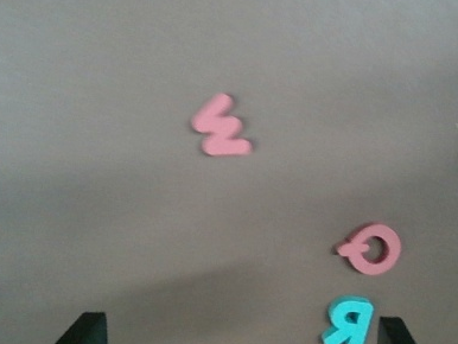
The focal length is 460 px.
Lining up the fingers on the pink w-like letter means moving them 1.7 cm to the left and 7.6 cm up.
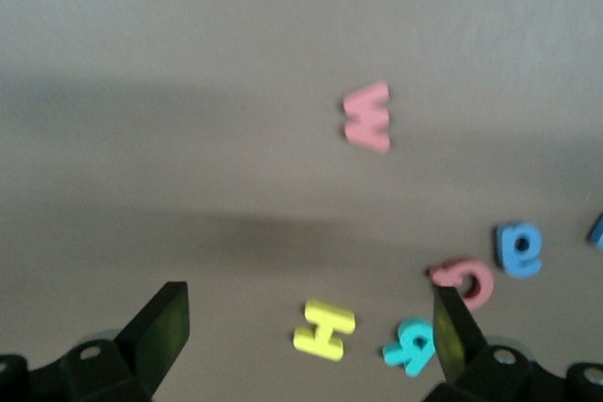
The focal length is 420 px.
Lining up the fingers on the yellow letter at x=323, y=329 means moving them 0.1 cm to the right and 5.4 cm down.
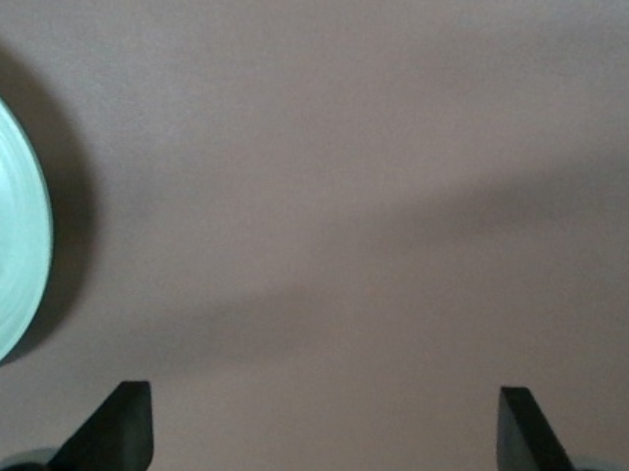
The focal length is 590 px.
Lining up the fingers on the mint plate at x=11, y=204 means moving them 16.9 cm to the left and 4.5 cm up.
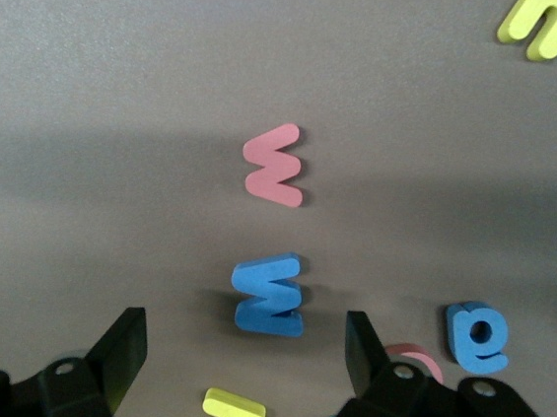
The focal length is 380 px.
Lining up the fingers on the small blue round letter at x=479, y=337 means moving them 10.7 cm to the right and 0.8 cm down.
